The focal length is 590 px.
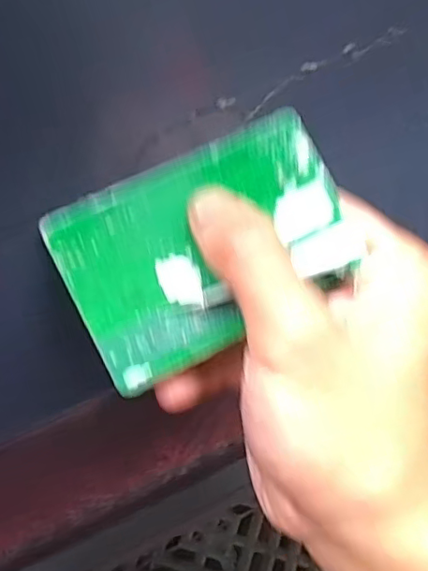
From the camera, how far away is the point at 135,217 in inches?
6.88

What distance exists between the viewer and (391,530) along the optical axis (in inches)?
5.95

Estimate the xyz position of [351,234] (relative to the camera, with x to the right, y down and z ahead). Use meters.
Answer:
(0.042, -0.015, 0.181)

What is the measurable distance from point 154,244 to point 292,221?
0.043 m

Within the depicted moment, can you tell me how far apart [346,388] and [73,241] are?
0.087m

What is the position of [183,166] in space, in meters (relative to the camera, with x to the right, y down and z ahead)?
(-0.009, -0.036, 0.179)

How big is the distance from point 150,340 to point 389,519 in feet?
0.263

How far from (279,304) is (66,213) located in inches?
2.65

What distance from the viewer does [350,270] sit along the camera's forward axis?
0.178 m

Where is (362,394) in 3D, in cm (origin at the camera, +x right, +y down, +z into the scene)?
(3.8, 2.8, 15.0)

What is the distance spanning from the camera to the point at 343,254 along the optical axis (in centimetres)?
17.9

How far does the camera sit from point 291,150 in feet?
0.601

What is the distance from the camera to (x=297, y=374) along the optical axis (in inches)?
5.79

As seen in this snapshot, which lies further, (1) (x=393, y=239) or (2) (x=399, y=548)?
(1) (x=393, y=239)

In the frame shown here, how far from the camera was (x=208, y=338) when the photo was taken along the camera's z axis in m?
0.174

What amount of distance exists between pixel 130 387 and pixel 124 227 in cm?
4.7

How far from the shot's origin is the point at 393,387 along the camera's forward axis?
0.510ft

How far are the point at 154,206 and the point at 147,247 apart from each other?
1.3 cm

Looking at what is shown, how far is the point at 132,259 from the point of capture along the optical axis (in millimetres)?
173

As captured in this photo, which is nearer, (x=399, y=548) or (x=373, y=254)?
(x=399, y=548)
